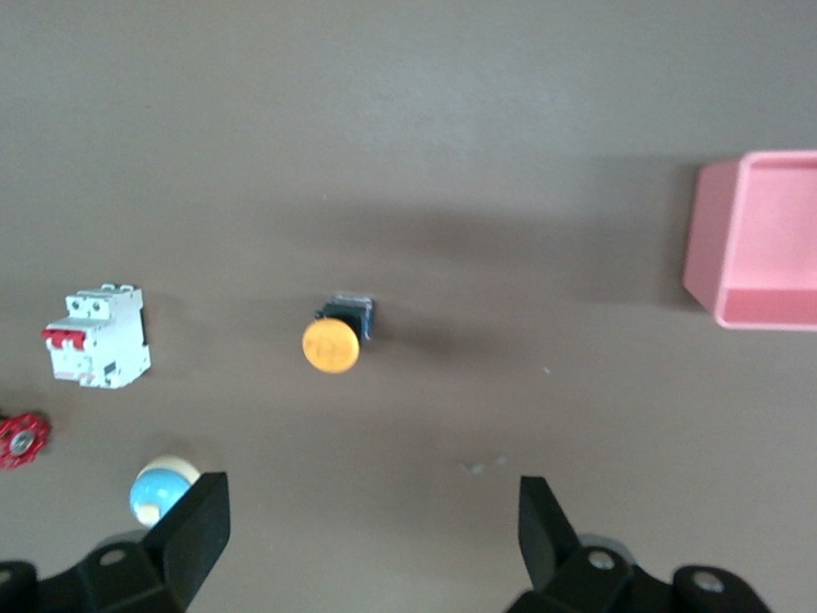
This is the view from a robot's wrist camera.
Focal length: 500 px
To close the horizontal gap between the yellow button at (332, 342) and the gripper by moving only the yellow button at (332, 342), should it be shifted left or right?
Right
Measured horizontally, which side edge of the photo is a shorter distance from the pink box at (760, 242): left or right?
Right
